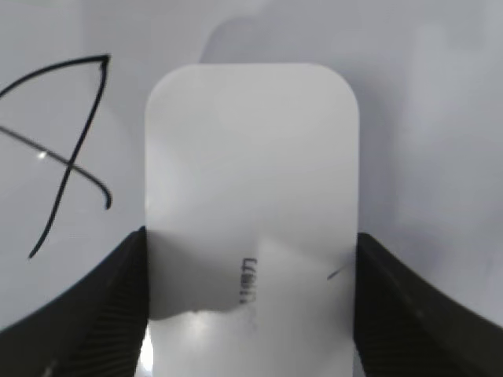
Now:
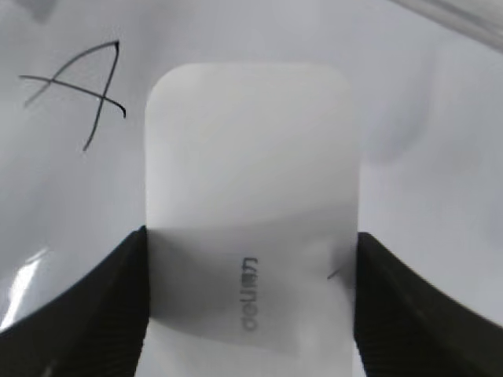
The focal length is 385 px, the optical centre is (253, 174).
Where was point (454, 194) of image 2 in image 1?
out of view
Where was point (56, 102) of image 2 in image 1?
out of view
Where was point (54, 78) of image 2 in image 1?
out of view
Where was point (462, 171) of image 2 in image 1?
out of view
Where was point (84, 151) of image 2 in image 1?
out of view
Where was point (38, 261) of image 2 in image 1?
out of view
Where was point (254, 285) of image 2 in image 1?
moved
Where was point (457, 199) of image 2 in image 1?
out of view
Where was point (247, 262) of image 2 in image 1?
moved
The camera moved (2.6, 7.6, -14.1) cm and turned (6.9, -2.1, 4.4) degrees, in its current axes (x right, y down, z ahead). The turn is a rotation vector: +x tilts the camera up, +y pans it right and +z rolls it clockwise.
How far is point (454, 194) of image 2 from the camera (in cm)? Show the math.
Match in image 1: out of view, so can't triangulate
Depth by eye ≈ 25.4 cm
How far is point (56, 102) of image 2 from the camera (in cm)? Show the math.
Match in image 1: out of view, so can't triangulate
Depth by eye ≈ 29.0 cm
